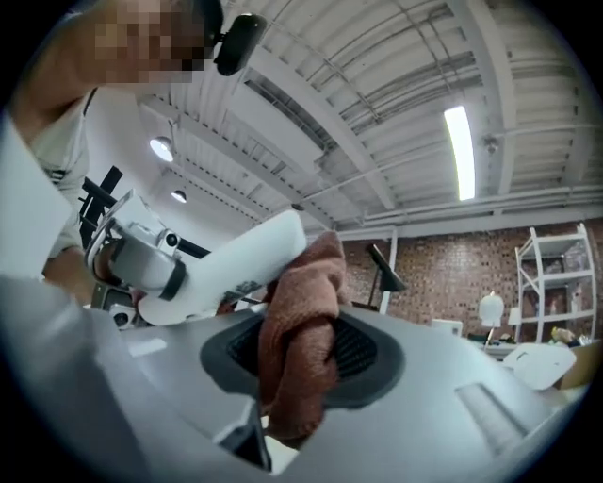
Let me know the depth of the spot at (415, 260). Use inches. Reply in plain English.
The spot at (415, 260) appears at a camera distance of 81.8 in.

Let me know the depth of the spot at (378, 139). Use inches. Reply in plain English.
The spot at (378, 139) appears at a camera distance of 62.6 in.

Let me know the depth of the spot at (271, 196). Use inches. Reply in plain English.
The spot at (271, 196) appears at a camera distance of 156.7 in.

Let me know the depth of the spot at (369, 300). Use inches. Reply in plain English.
The spot at (369, 300) appears at a camera distance of 20.4 in.

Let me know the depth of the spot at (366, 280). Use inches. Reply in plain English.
The spot at (366, 280) appears at a camera distance of 103.4 in.

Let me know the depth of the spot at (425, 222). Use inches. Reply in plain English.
The spot at (425, 222) appears at a camera distance of 85.2 in.

